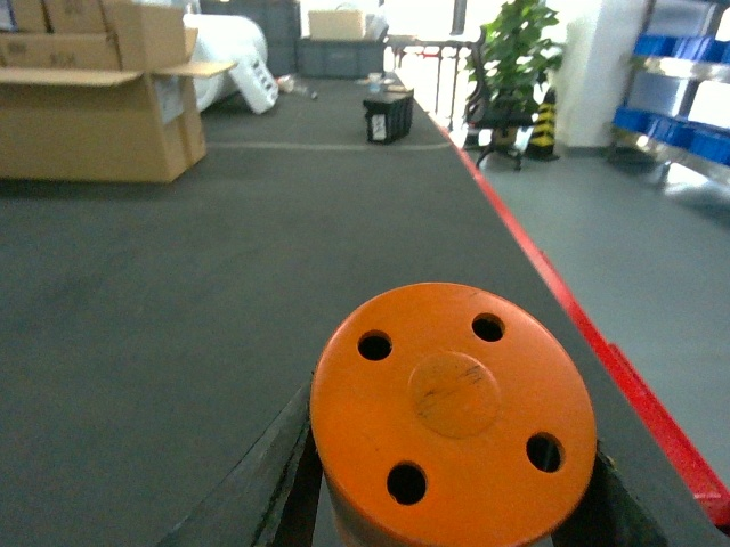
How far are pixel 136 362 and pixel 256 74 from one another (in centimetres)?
161.1

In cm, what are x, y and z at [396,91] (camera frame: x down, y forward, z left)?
(-63.0, 149.9, -7.0)

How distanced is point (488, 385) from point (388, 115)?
145.3 cm

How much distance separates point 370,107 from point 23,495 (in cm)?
129.0

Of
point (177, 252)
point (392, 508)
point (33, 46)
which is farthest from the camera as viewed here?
point (33, 46)

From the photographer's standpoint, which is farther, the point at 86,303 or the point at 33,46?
the point at 33,46

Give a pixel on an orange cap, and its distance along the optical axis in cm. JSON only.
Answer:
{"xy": [453, 413], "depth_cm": 6.9}

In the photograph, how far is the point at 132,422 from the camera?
0.468 meters

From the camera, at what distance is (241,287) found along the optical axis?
70.0 cm

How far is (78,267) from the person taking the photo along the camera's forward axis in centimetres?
74.7

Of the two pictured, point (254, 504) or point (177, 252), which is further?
point (177, 252)

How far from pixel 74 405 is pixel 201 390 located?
0.130 m

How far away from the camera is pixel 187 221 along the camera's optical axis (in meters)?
0.915

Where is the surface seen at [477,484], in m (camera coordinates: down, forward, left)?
(0.028, 0.064, -0.014)

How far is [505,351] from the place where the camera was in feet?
0.242

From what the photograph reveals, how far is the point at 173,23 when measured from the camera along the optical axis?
1.101m

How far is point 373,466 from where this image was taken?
0.066 meters

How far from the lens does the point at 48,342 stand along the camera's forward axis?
57.7cm
